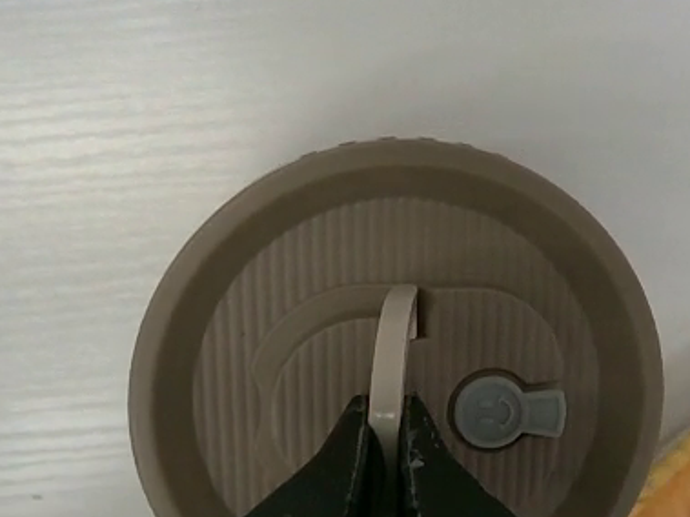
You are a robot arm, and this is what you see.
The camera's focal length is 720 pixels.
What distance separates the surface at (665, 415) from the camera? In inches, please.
8.6

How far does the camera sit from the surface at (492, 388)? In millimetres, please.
151

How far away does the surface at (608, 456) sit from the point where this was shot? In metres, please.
0.150

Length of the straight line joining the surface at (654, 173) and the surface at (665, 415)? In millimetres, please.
77

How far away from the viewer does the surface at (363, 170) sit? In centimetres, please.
15.3

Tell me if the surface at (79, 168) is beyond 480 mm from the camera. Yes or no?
No

